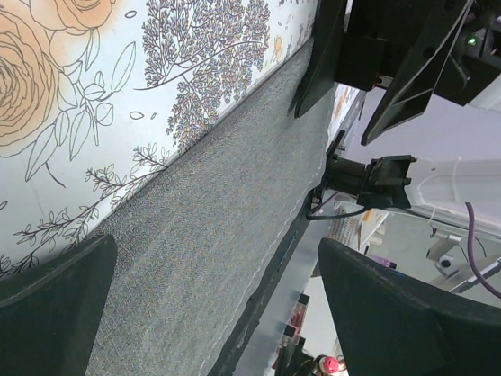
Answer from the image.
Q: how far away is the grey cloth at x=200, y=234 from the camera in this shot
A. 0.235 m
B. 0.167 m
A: A. 0.235 m
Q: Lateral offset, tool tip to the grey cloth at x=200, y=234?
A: Left 0.011 m.
